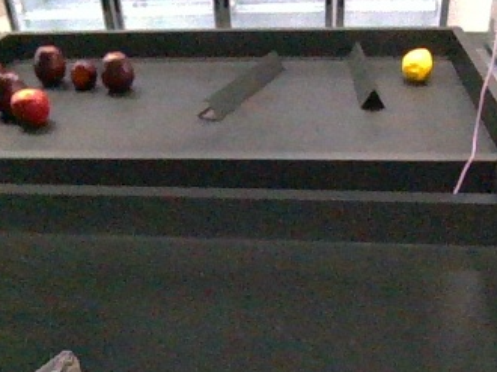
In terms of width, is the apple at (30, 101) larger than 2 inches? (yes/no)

yes

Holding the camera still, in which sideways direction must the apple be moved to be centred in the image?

right

